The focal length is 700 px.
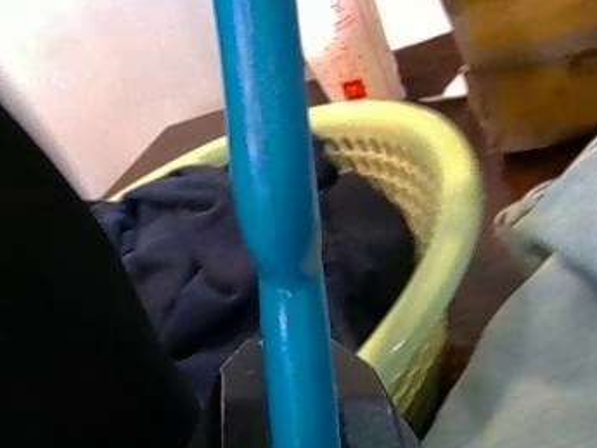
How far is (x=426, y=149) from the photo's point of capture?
0.316m

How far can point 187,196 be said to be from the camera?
0.336 metres

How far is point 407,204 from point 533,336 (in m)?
0.104

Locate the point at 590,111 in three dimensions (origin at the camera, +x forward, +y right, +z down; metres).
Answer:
(0.388, 0.155, -0.059)

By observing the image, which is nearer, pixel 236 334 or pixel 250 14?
pixel 250 14

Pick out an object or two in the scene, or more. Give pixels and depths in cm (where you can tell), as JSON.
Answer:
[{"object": "blue bar", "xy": [265, 168], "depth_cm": 5.9}, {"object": "yellow-green basket", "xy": [431, 196]}]

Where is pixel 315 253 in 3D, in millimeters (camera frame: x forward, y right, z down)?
(62, 1, 3)

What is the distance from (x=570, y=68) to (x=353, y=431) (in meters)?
0.339

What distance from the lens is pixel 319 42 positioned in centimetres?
58.7

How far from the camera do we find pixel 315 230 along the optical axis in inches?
2.42

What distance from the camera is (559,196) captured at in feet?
0.837

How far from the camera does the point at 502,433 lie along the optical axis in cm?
21.1

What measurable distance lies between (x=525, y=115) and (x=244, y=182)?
14.94 inches

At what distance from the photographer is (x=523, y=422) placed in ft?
0.701

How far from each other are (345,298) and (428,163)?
0.081m

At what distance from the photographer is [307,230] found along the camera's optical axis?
60 millimetres

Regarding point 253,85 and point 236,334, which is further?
point 236,334

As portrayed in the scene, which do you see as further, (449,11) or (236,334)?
(449,11)
